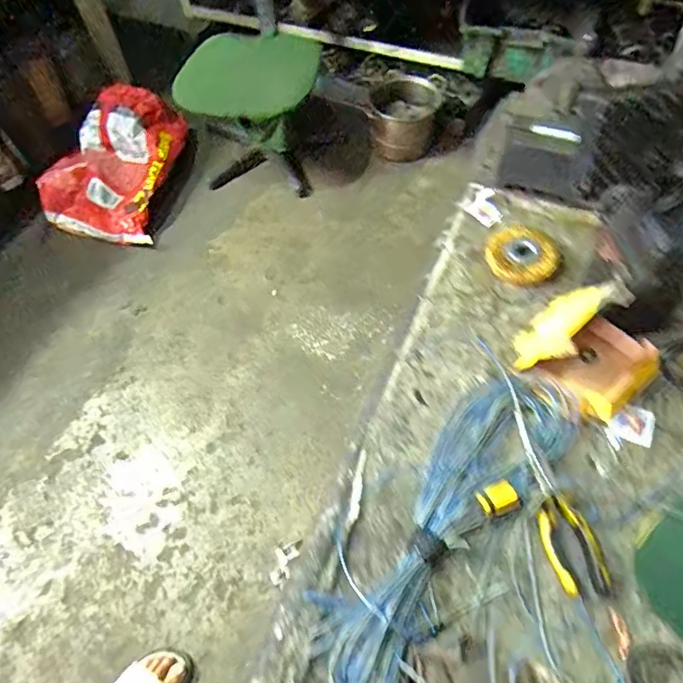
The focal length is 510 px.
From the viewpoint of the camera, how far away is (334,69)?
194.2 cm

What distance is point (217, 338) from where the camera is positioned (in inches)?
53.83

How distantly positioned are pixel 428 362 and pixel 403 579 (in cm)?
28.0

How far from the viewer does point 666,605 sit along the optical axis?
52.6cm

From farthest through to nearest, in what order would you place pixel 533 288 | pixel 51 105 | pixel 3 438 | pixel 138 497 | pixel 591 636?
1. pixel 51 105
2. pixel 3 438
3. pixel 138 497
4. pixel 533 288
5. pixel 591 636

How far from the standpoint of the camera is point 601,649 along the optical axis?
514mm

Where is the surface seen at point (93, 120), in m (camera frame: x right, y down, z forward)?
(-0.795, -0.708, 1.640)

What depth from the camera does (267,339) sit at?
4.475 feet

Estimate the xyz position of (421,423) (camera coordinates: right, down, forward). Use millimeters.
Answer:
(101, 103, 647)

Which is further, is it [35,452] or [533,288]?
[35,452]

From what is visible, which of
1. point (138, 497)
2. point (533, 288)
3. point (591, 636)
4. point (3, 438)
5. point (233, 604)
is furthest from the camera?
point (3, 438)

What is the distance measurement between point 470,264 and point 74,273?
1.27 meters

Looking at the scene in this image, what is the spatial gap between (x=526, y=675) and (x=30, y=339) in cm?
167.1

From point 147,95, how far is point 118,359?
87.3cm

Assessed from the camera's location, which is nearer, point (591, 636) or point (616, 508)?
point (591, 636)

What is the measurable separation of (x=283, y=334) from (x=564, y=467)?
89.3 cm

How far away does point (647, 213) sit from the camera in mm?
599

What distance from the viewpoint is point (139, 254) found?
1.52m

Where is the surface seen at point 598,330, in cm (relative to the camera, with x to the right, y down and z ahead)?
(34.2, -1.4, 68.1)

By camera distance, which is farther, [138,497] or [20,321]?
[20,321]

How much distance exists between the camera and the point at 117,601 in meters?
1.05

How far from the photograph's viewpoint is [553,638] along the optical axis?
1.728 ft

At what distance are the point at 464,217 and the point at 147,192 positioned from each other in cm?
110.0
